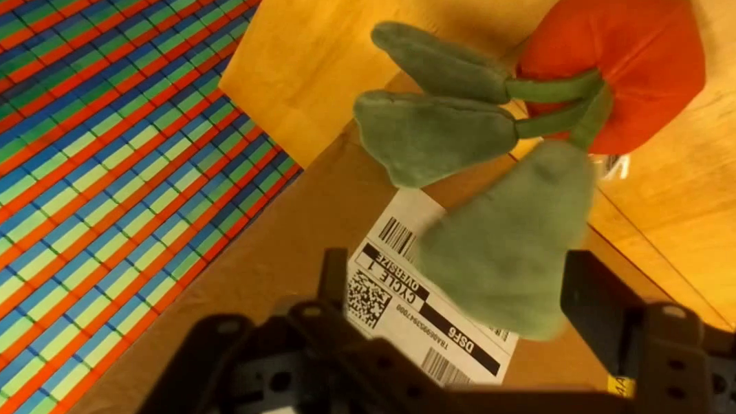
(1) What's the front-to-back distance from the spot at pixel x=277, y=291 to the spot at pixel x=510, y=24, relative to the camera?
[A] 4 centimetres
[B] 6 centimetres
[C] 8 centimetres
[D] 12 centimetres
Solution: [B] 6 centimetres
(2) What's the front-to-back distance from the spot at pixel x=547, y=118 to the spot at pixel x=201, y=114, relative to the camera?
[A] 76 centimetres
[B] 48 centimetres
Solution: [B] 48 centimetres
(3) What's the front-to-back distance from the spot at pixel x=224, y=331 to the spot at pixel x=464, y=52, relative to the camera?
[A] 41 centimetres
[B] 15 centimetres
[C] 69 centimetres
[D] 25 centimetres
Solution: [B] 15 centimetres
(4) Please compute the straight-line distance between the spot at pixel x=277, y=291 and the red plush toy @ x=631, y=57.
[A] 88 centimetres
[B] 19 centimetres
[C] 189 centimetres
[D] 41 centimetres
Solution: [B] 19 centimetres
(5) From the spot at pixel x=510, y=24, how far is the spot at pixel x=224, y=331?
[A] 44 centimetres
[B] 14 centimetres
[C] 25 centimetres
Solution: [C] 25 centimetres
